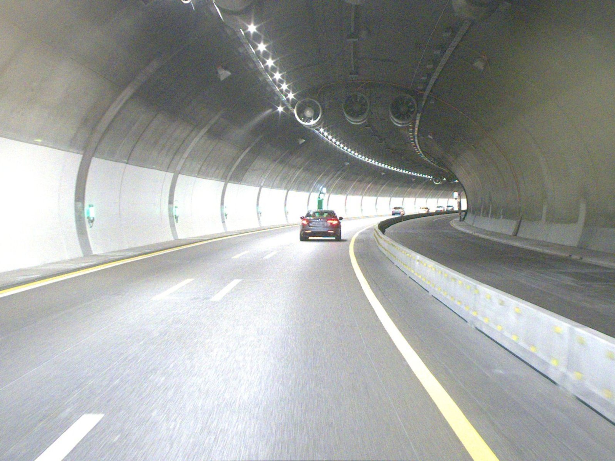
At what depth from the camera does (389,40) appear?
53063 millimetres

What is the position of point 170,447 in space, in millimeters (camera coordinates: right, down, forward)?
(-857, 1345, 8229)

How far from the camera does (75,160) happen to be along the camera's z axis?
3662cm

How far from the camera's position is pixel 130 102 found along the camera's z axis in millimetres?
39745

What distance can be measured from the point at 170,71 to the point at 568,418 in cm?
3313

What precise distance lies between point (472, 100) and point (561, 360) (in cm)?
5520

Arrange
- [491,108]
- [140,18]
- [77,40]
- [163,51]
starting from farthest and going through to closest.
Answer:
1. [491,108]
2. [163,51]
3. [140,18]
4. [77,40]

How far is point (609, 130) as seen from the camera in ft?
141

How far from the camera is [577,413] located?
31.7 feet

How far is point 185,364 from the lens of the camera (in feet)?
41.2

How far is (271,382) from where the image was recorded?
11270 millimetres

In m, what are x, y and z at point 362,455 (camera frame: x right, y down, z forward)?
(0.33, 1.34, 7.93)

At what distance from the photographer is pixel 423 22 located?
154ft

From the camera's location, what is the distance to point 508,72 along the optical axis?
50552 millimetres

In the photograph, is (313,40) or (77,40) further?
(313,40)

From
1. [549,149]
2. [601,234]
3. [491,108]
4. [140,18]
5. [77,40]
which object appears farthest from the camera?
[491,108]

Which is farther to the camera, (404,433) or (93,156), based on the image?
(93,156)

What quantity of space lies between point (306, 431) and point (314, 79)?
57117 millimetres

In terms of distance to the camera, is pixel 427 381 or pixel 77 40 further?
pixel 77 40

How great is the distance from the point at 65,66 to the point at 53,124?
8.68 ft

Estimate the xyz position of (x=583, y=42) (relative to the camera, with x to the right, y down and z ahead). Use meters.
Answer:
(7.77, -5.27, 37.10)

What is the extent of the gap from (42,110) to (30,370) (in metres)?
19.4

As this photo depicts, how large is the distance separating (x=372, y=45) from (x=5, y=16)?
108 ft
